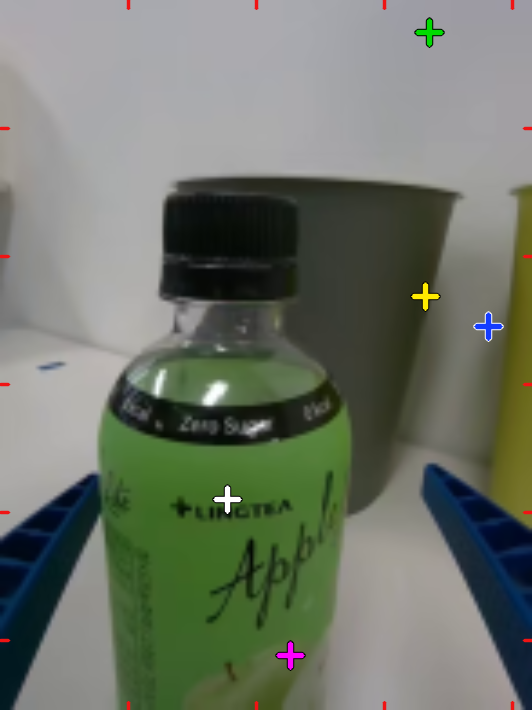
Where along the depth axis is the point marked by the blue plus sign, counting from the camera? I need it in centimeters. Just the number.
36.8
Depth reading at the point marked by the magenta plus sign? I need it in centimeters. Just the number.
9.9
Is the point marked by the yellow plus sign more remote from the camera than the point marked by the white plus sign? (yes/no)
Yes.
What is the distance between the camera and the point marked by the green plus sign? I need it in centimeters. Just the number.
32.9
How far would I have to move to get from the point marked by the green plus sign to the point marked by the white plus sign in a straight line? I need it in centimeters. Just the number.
39.2
